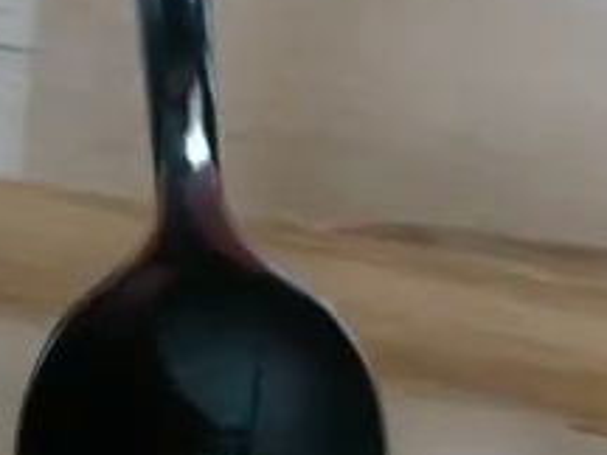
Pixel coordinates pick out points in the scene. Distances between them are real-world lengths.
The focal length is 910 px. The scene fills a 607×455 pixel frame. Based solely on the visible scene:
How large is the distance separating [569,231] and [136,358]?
0.049 meters

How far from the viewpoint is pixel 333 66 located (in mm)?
95

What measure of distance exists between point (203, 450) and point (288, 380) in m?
0.012

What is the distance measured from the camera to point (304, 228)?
3.86 inches

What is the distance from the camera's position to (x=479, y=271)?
9.9 centimetres

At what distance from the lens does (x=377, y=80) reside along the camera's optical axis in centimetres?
9.6

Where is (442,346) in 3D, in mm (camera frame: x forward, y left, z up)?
(101, -16, -13)

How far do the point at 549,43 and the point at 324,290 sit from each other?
0.115 ft

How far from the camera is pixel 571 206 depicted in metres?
0.098

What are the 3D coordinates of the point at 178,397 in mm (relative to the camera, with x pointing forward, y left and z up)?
(100, 14, -19)

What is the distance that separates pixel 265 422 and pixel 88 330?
2.2 centimetres

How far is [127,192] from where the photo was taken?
97mm

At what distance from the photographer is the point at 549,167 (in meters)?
0.098

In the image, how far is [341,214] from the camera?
0.322 feet

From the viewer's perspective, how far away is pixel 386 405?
10.2 centimetres

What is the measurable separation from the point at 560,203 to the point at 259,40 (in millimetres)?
36

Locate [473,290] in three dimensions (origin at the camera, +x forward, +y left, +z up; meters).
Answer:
(0.100, -0.019, -0.007)
